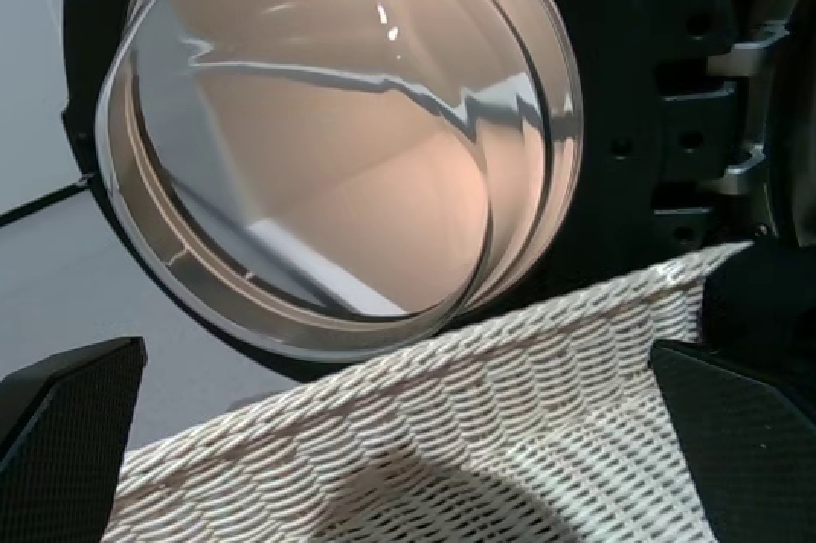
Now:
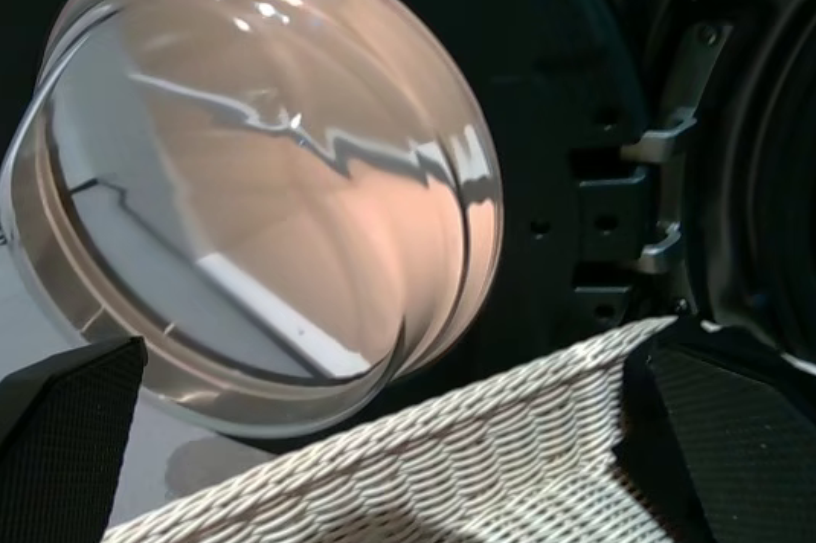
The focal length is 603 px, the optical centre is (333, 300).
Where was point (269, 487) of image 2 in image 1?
[357, 390]
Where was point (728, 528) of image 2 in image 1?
on the gripper
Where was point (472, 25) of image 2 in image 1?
out of view
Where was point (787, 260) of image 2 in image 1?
out of view
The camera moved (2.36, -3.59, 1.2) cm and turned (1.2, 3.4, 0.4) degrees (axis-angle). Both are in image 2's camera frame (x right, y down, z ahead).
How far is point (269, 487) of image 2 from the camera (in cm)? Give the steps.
Match in image 1: (357, 390)
Lens distortion: small
With the camera's turn undone = (357, 390) rotated by (-1.2, -3.4, -0.4) degrees = (322, 403)
Disparity in y = 403 - 487 = -84 px
Pixels from centre = 403 - 300 = 103 px
Depth = (focal length × move down - pixels from centre × move ahead) / disparity = (603 × (-3.59) - 103 × 1.2) / (-84) = (-2164.77 - 123.6) / (-84) = -2288.37 / (-84) = 27.2 cm
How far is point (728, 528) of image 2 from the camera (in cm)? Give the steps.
Match in image 1: it moves with the camera, so can't triangulate
Depth by eye ≈ 9.0 cm
